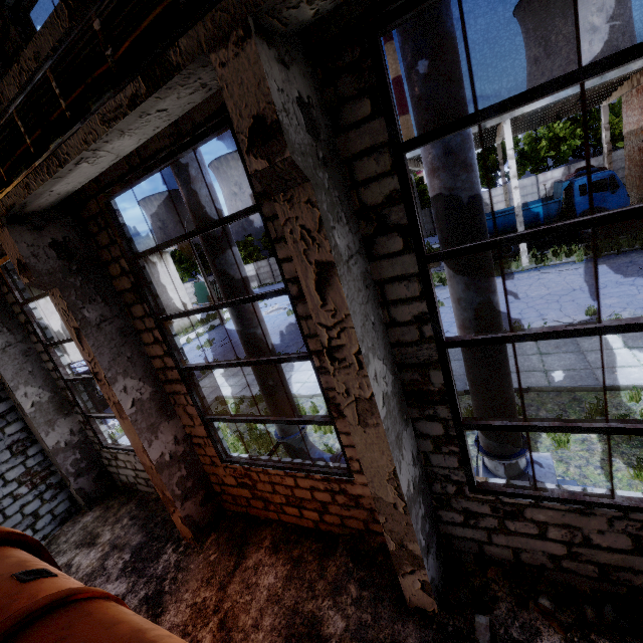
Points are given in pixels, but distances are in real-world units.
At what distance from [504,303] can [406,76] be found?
42.1 ft

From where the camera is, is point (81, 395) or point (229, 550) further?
point (81, 395)

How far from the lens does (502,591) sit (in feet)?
13.4

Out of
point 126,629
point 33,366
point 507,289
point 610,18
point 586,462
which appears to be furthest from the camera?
point 610,18

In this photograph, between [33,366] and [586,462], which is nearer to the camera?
[586,462]

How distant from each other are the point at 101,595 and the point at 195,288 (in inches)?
1913

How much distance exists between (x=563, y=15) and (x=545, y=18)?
4.03m

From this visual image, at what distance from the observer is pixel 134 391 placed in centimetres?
568

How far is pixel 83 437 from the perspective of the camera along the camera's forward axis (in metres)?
8.59

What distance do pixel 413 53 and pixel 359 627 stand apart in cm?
696

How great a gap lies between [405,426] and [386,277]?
1787 millimetres

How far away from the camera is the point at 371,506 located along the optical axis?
16.3 feet

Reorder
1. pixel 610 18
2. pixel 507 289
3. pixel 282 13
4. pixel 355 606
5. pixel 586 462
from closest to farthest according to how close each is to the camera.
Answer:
pixel 282 13 < pixel 355 606 < pixel 586 462 < pixel 507 289 < pixel 610 18

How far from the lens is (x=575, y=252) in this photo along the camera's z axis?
17.9 meters

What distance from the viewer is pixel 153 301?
546 centimetres

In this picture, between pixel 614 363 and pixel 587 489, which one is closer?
pixel 587 489

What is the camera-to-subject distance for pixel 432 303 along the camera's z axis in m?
3.40

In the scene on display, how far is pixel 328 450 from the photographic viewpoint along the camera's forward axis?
8.13 meters

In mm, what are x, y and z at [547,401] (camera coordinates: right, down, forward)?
(5448, 1929, 7766)

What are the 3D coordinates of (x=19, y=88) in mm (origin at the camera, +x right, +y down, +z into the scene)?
(-3169, -2442, 3375)

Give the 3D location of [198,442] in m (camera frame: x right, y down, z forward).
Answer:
(-2.45, 2.41, 6.39)

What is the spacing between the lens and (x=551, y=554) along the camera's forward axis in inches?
154

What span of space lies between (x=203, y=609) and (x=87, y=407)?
18.9 feet
